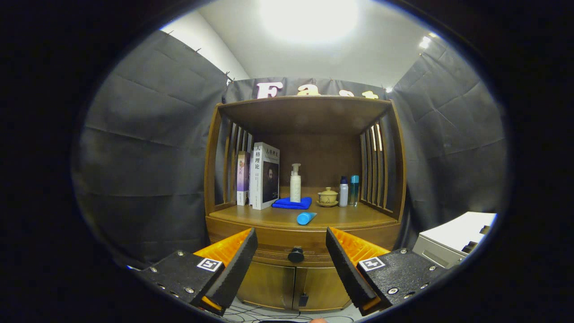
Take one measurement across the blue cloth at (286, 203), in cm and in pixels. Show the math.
Actual span ~ 13.3 cm
Edge pixels: (274, 203), (310, 203)
Span in pixels = 310 - 274 = 36 px
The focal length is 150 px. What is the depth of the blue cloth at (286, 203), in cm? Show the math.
Distance = focal length * actual span / span in pixels = 150 * 13.3 / 36 = 55.4 cm
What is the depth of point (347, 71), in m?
1.325
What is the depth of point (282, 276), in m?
0.276
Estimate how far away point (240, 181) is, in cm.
51.1
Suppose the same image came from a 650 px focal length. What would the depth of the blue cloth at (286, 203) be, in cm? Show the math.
Distance = focal length * actual span / span in pixels = 650 * 13.3 / 36 = 240.1 cm
